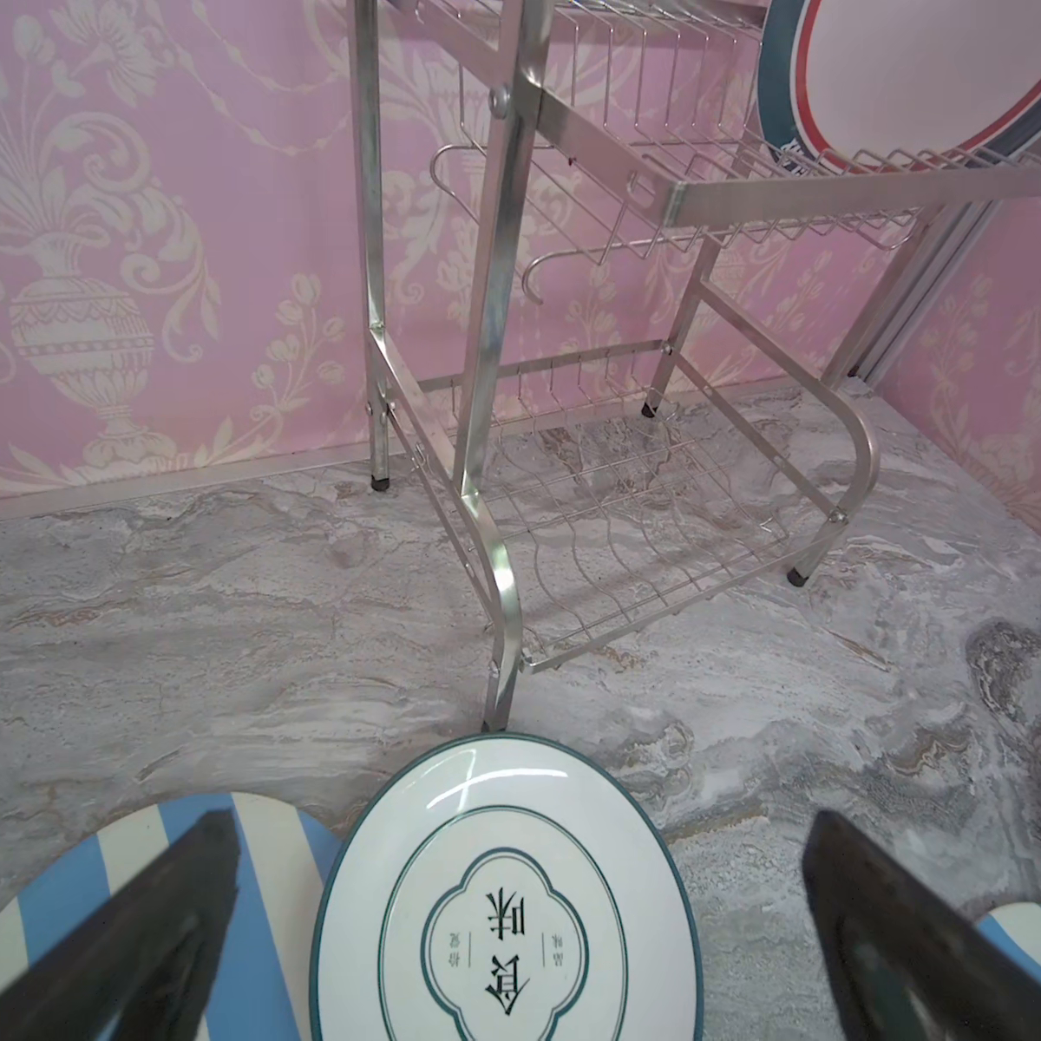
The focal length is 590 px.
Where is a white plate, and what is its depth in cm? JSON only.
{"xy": [506, 923], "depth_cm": 32.3}
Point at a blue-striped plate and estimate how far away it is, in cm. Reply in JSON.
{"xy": [286, 847], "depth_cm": 32.6}
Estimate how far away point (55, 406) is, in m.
0.435
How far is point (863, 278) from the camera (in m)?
0.713
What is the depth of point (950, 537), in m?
0.604
